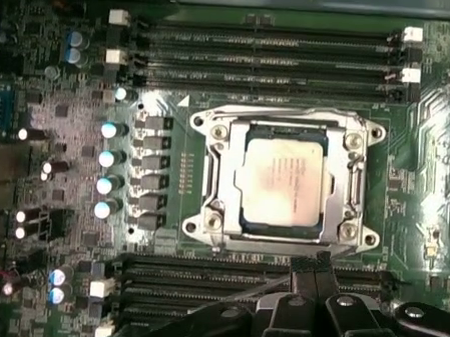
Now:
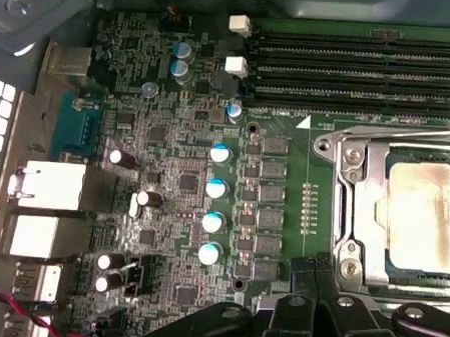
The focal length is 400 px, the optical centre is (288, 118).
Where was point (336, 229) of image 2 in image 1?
[204, 190]
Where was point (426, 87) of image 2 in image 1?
[289, 70]
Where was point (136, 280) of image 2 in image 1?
[47, 229]
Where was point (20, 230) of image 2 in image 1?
out of view
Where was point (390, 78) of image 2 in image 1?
[258, 63]
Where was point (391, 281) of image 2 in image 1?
[244, 231]
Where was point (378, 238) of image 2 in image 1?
[235, 198]
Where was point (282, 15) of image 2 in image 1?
[167, 0]
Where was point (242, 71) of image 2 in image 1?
[120, 62]
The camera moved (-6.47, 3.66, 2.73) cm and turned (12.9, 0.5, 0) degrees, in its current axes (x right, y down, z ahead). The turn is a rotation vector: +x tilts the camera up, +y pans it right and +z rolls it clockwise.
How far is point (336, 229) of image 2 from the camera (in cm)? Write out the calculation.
In image 1: (204, 190)
Lens distortion: small
Corrected for the turn = (204, 190) rotated by (-12.9, -0.5, 0) degrees = (194, 289)
Disparity in x = 194 - 336 = -142 px
Pixels from centre = 194 - 288 = -94 px
Depth = (focal length * move right - pixels from centre * move ahead) / disparity = (400 * (-6.47) - (-94) * 2.73) / (-142) = (-2588 - (-256.62)) / (-142) = -2331.38 / (-142) = 16.4 cm
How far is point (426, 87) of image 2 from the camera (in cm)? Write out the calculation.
In image 1: (289, 70)
Lens distortion: small
Corrected for the turn = (289, 70) rotated by (-12.9, -0.5, 0) degrees = (285, 160)
Disparity in x = 285 - 426 = -141 px
Pixels from centre = 285 - 288 = -3 px
Depth = (focal length * move right - pixels from centre * move ahead) / disparity = (400 * (-6.47) - (-3) * 2.73) / (-141) = (-2588 - (-8.19)) / (-141) = -2579.81 / (-141) = 18.3 cm
